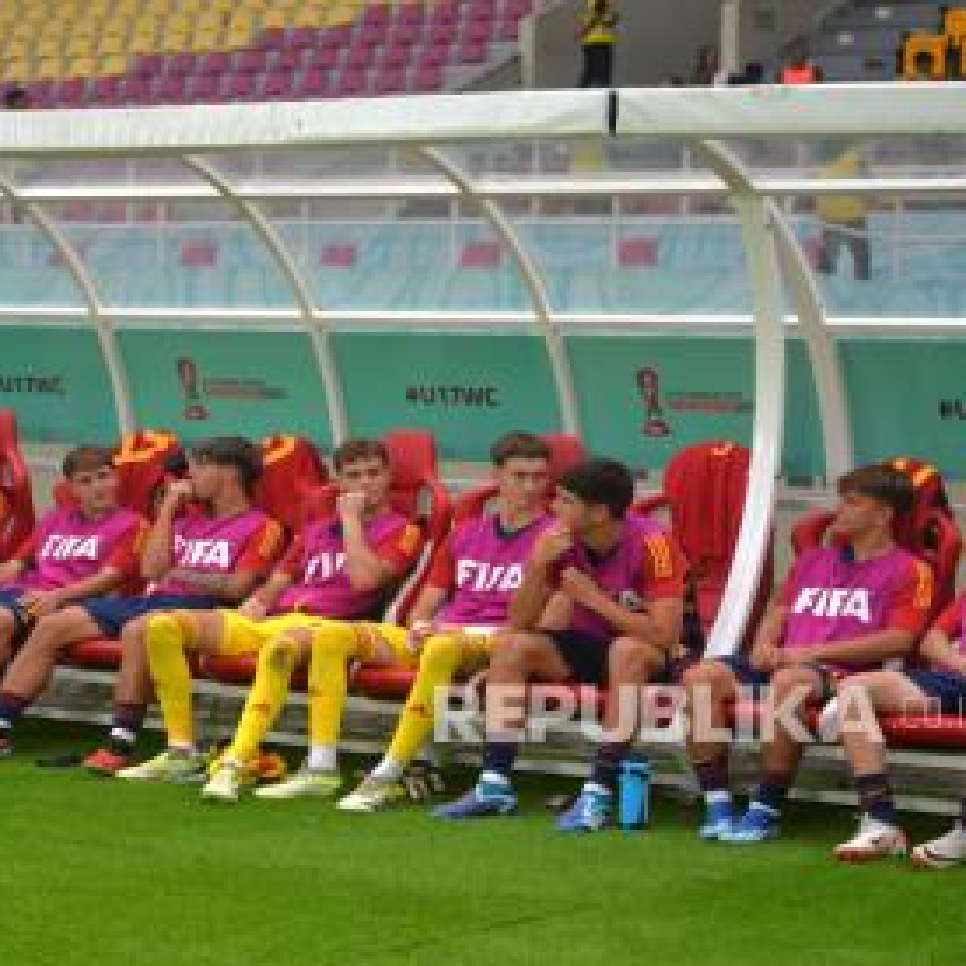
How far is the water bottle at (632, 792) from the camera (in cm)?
956.2
